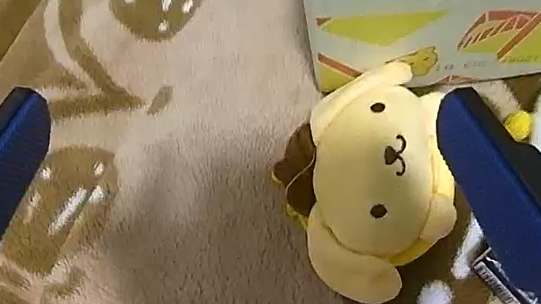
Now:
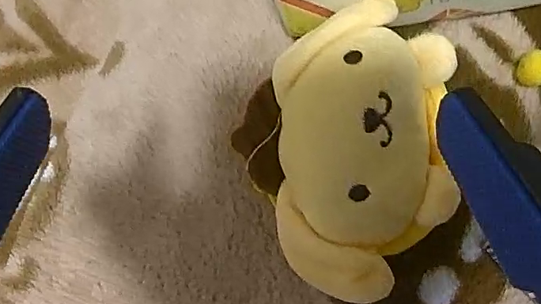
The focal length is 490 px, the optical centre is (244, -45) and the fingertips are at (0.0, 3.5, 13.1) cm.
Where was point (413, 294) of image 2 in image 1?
[413, 302]
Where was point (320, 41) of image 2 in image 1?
[351, 95]
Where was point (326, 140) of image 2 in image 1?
[353, 170]
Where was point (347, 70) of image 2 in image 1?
[373, 117]
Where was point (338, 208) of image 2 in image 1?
[361, 223]
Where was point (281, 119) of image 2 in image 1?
[316, 154]
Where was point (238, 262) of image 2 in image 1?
[268, 274]
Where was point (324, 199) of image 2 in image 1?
[349, 216]
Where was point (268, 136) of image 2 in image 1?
[304, 168]
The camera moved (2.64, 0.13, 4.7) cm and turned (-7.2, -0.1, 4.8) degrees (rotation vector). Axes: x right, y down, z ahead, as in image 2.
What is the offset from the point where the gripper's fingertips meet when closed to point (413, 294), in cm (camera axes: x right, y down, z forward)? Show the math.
Match in image 1: (413, 302)
Lens distortion: too large to triangulate
Estimated depth ≈ 14.7 cm
Right of the camera ≈ 6.5 cm
Down from the camera ≈ 13.1 cm
From the fingertips = (right, down, depth) - fingertips = (6.5, 13.1, 14.7) - (0.0, 3.5, 13.1) = (6.5, 9.6, 1.6) cm
Would the fingertips close on that exact spot? no
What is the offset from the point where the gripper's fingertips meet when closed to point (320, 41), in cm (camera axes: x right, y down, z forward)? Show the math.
Match in image 1: (351, 95)
Lens distortion: too large to triangulate
Estimated depth ≈ 17.7 cm
Right of the camera = (x - centre x) · depth / focal length = (320 - 244) · 17.7 / 490 = 2.7 cm
Down from the camera = (y - centre y) · depth / focal length = (41 - (-45)) · 17.7 / 490 = 3.1 cm
From the fingertips = (right, down, depth) - fingertips = (2.7, 3.1, 17.7) - (0.0, 3.5, 13.1) = (2.7, -0.4, 4.6) cm
Would the fingertips close on that exact spot? no
